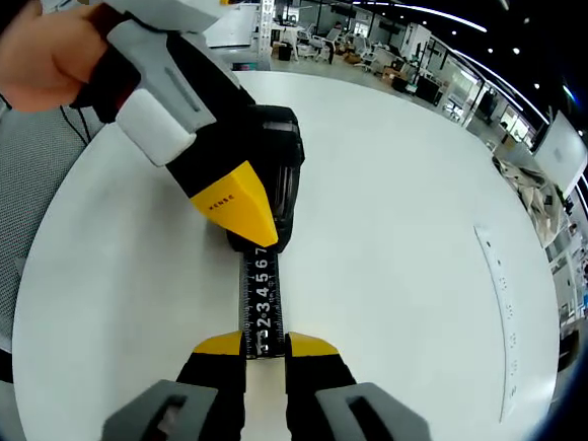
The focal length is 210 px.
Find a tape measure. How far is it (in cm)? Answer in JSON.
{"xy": [262, 328], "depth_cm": 11.4}
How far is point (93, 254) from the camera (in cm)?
14.4
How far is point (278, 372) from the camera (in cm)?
11.5
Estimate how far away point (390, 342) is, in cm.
12.5
